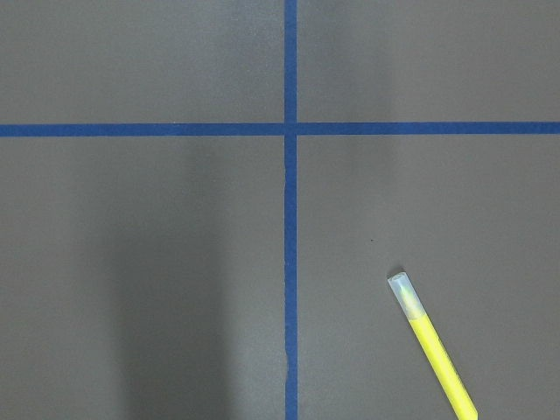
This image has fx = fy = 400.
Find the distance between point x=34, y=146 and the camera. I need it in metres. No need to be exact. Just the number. 0.33
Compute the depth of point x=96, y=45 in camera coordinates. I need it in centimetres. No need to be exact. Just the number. 33
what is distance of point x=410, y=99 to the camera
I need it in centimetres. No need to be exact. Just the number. 33
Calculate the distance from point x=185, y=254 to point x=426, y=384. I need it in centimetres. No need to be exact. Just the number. 23
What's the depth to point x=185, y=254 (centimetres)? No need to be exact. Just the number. 33
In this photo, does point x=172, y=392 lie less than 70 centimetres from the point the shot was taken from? yes
